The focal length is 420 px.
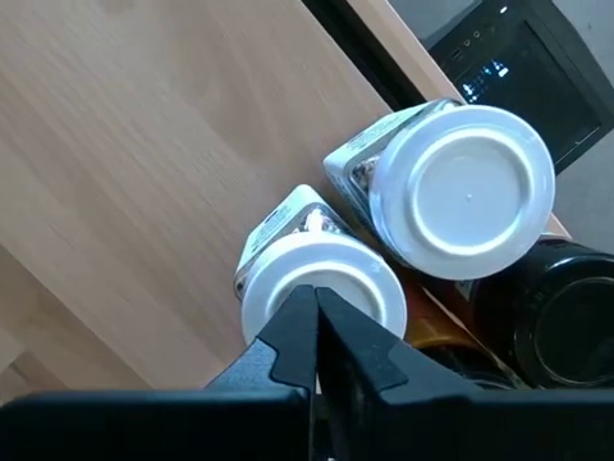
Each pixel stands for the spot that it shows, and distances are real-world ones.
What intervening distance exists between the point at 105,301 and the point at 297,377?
0.614 feet

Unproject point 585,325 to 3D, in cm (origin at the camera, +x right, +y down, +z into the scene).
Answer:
(7.5, 2.6, 11.7)

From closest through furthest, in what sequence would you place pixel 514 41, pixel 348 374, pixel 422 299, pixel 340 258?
1. pixel 348 374
2. pixel 340 258
3. pixel 422 299
4. pixel 514 41

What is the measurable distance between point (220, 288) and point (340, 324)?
0.474ft

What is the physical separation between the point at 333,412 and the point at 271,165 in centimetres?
14.1

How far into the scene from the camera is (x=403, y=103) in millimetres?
224

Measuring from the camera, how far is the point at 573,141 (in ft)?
1.80

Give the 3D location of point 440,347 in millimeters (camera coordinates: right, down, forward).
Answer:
(42, 37, 135)

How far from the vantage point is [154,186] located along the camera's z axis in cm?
20.3

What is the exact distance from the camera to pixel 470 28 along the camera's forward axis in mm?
517

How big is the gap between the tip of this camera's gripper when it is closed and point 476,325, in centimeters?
5.8

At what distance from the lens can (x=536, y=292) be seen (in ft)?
0.38

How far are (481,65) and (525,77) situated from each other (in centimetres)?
5.6

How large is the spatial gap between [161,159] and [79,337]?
14.7cm

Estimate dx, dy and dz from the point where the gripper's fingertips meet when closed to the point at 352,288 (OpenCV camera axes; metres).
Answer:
(0.009, -0.004, 0.001)

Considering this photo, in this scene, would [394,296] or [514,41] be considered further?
[514,41]

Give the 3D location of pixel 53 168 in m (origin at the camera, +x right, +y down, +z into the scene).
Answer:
(-0.128, -0.031, 0.198)

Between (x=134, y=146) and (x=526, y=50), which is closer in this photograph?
(x=134, y=146)

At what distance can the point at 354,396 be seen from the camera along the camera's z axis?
0.07m

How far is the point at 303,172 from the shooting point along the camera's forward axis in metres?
0.21

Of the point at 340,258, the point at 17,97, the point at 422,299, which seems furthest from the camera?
the point at 17,97

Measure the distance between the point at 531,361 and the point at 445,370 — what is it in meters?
0.07

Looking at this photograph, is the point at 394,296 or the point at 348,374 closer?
the point at 348,374

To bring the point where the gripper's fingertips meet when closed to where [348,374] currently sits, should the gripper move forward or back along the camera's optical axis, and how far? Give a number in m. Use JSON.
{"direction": "back", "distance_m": 0.037}

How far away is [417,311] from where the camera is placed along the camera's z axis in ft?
0.50

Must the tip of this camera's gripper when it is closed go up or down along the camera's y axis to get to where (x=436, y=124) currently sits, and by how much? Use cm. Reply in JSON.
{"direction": "up", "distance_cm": 4.4}

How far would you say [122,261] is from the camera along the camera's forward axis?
210 millimetres
